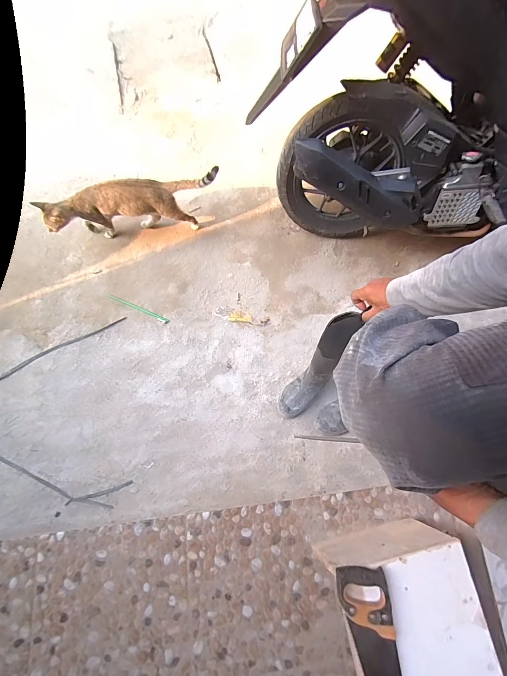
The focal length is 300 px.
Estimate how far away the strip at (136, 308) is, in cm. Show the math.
Edges: (110, 295), (168, 322)
True span ≈ 25.3 cm
Span in the image = sqrt((168 - 110)^2 + (322 - 295)^2) = 64 px
Distance from the camera = focal length * true span / span in the image = 300 * 25.3 / 64 = 118.6 cm
